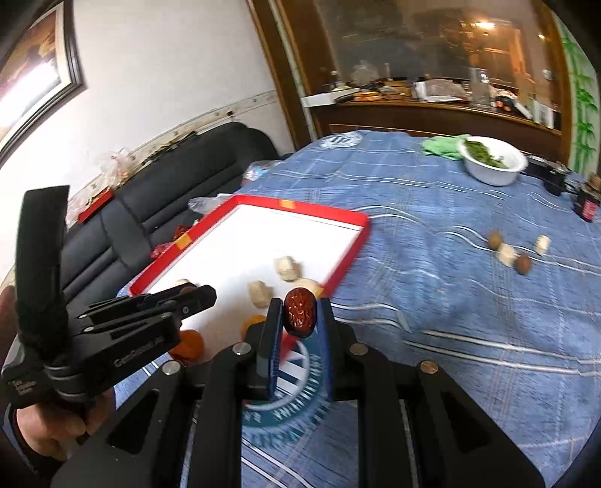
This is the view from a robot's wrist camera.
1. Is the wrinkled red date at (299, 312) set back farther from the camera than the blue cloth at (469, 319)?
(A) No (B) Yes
(A) No
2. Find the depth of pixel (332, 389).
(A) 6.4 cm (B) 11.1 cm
(A) 6.4 cm
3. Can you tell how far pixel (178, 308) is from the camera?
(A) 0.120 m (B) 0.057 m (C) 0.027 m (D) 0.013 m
(A) 0.120 m
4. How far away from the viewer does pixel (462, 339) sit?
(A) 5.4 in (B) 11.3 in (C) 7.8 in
(A) 5.4 in
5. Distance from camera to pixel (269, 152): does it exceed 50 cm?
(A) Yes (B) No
(A) Yes
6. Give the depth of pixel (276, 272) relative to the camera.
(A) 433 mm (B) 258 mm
(B) 258 mm
